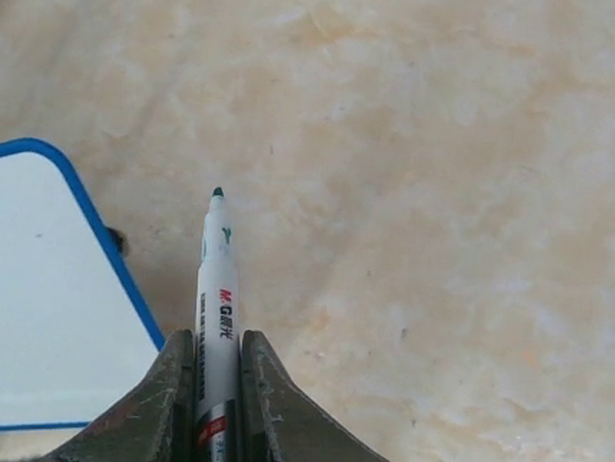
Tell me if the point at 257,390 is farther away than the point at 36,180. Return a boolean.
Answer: false
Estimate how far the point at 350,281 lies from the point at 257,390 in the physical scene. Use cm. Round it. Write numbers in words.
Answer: thirty-two centimetres
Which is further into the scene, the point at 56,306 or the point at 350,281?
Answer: the point at 350,281
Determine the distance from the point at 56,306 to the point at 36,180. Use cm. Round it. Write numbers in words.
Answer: nine centimetres
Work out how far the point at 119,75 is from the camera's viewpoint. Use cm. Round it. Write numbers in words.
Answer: forty-nine centimetres
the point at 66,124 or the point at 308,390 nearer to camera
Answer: the point at 308,390
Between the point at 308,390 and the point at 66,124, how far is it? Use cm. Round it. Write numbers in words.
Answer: twenty-nine centimetres
